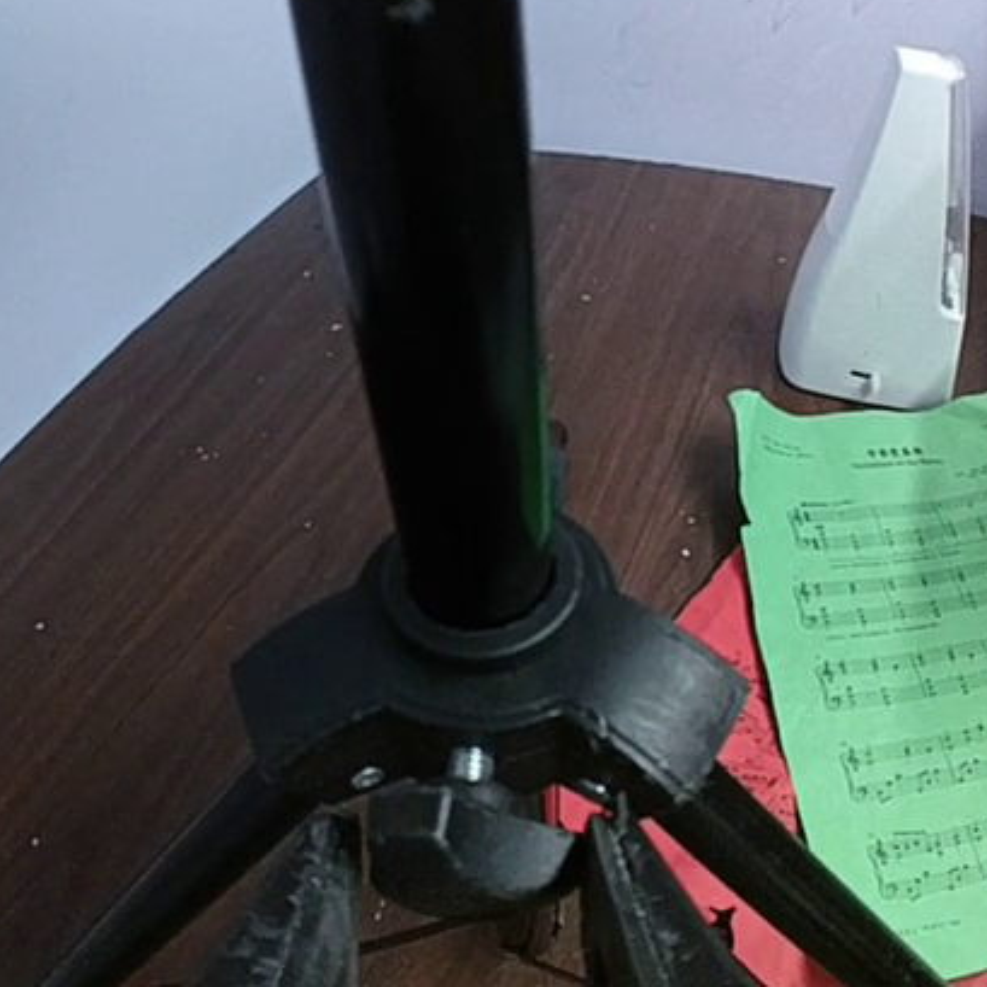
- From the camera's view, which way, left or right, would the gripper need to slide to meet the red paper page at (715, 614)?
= right
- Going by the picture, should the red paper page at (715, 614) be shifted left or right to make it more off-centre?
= right
